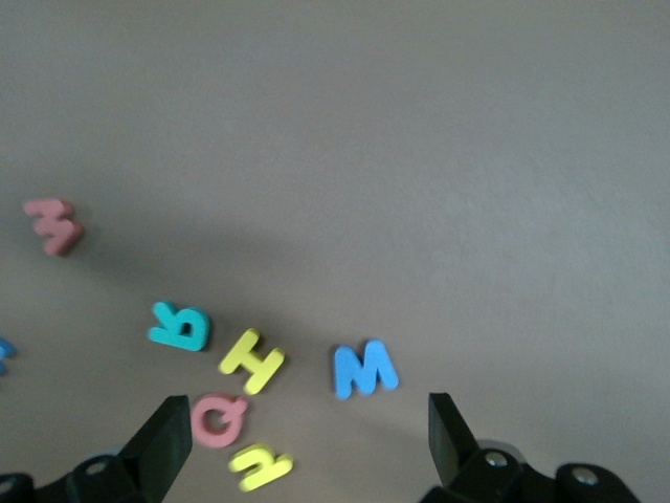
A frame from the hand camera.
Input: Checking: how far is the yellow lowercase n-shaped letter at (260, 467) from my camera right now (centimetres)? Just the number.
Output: 25.9
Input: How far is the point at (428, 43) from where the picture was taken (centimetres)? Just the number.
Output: 24.9
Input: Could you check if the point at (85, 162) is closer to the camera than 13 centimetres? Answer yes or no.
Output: no
